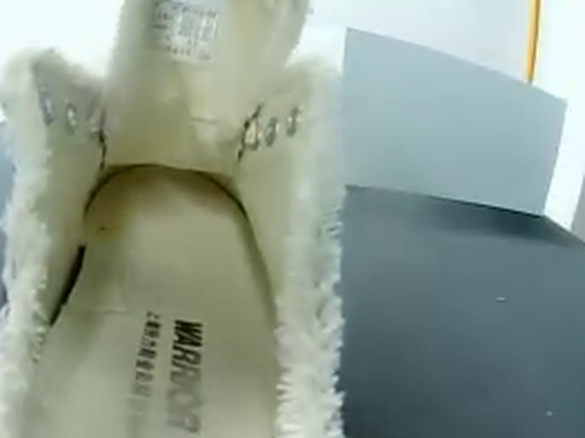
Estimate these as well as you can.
If you stretched a string from point (508,343) straight to point (87,12), how long would it be, in meters?
Answer: 1.299 m
I'd like to know which is nearer the camera: point (508,203) or point (412,256).
Answer: point (412,256)
Depth-wise, point (87,12) or point (357,287): which comes first?
Answer: point (357,287)
